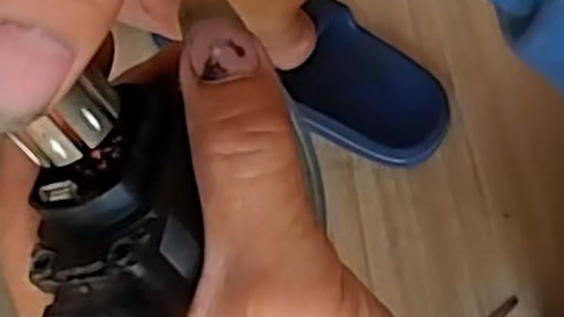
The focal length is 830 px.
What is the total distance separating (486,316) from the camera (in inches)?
28.24

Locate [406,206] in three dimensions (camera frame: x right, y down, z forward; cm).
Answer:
(11.0, 4.3, 74.1)

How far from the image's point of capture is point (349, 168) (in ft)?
2.498

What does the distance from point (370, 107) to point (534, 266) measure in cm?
19.9

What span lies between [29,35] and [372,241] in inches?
23.93

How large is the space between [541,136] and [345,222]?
0.190 metres

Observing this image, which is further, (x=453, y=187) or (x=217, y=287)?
(x=453, y=187)

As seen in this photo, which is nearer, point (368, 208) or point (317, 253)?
point (317, 253)

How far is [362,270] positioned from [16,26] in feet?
1.971

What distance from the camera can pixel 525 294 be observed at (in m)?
0.726

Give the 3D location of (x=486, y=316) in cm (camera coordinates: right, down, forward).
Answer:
(17.4, 13.5, 71.7)

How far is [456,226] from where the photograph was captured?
74.1cm

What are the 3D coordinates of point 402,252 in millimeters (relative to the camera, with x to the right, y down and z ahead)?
(104, 81, 721)

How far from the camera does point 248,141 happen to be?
173 mm

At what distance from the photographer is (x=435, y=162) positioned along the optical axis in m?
0.753

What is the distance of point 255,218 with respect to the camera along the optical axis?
0.171 meters

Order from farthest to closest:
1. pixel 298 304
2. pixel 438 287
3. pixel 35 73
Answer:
1. pixel 438 287
2. pixel 298 304
3. pixel 35 73

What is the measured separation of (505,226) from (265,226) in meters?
0.609

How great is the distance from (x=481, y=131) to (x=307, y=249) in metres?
0.613

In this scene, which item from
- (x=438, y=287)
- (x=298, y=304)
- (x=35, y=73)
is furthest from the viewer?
(x=438, y=287)

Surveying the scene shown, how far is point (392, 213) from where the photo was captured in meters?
0.738

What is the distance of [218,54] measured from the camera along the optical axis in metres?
0.182

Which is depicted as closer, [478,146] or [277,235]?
[277,235]
